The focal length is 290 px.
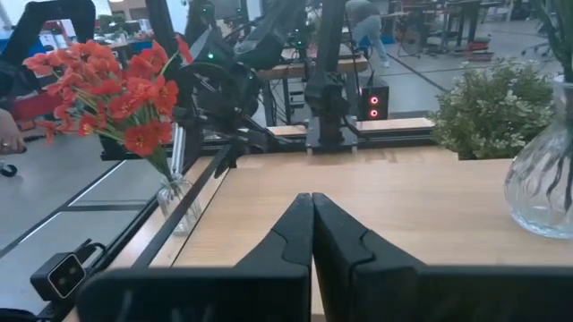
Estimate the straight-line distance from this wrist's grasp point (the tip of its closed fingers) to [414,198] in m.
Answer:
0.192

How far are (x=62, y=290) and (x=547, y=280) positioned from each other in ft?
1.615

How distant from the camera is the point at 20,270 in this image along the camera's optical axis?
172.9 centimetres

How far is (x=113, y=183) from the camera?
2.578m

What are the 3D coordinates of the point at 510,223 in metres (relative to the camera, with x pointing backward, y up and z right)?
(-0.224, -0.050, 0.177)

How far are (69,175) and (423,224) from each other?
347.5cm

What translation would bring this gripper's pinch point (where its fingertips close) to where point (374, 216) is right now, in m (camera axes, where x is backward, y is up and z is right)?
(-0.141, -0.030, 0.067)

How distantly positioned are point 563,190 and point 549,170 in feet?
0.050

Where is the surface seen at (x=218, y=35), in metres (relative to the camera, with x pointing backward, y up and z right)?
(-0.503, 0.217, -0.118)

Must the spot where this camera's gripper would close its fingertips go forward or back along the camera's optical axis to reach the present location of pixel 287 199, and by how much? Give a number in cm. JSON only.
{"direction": "forward", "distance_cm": 17.5}

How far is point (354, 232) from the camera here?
0.073 meters

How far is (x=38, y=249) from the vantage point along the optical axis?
1893mm

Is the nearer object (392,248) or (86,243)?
(392,248)

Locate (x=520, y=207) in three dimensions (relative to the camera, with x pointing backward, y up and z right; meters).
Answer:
(-0.214, -0.035, 0.176)

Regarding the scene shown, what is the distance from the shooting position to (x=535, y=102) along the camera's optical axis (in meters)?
0.367

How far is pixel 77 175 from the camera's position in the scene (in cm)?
283.6

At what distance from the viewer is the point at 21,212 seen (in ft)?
7.634

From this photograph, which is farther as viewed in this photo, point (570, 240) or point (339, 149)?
point (339, 149)

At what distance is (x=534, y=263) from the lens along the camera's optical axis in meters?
0.188

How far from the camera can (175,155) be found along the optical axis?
0.699 meters

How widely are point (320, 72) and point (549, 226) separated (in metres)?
0.524

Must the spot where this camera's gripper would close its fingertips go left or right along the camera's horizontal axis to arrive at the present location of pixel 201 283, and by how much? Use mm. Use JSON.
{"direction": "left", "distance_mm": 20}

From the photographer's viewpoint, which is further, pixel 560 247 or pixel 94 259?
pixel 94 259

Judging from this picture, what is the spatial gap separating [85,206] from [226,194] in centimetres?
255.1

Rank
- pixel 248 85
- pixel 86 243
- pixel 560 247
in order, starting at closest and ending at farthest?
1. pixel 560 247
2. pixel 86 243
3. pixel 248 85

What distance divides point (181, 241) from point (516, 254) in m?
0.251

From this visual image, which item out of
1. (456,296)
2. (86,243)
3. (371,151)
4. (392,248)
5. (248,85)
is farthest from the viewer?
(371,151)
